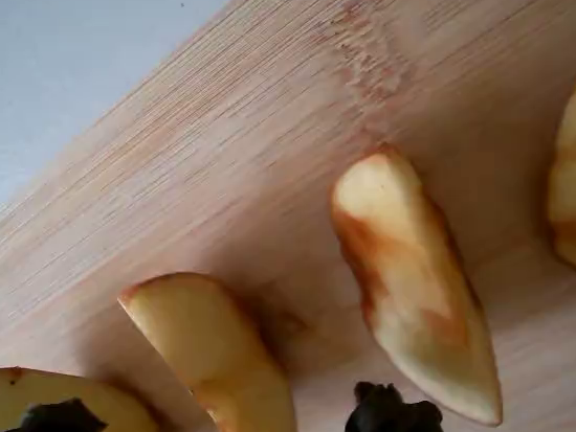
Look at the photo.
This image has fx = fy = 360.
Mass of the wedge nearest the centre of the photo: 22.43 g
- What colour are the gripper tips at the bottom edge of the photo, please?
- Black
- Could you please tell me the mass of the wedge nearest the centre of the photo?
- The wedge nearest the centre has a mass of 22.43 g.
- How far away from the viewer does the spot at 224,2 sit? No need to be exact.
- 4 in
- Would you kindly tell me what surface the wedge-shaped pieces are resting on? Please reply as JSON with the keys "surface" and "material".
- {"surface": "board", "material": "wood"}
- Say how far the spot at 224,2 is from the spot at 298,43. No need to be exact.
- 1 in
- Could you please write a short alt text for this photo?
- Several pale yellow wedges with brownish patches, which look like apple slices, lie spaced out on a wooden surface.
